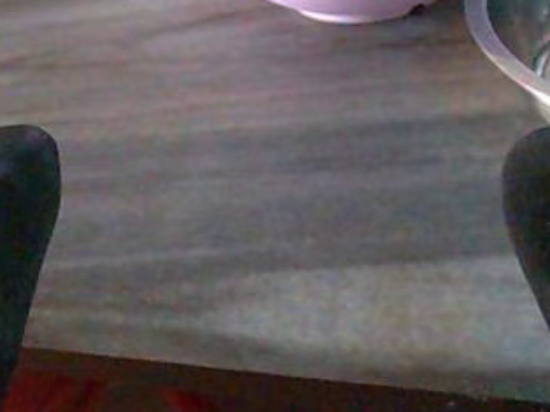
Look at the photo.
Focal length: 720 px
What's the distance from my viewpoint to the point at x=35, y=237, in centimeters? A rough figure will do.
9 centimeters or so.
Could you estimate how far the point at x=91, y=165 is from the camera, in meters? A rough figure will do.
Roughly 0.22 meters from the viewpoint.
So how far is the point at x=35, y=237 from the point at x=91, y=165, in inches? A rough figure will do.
I'd say 5 inches.
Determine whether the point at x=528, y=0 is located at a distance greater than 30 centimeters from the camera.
Nope
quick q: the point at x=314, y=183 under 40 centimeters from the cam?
Yep
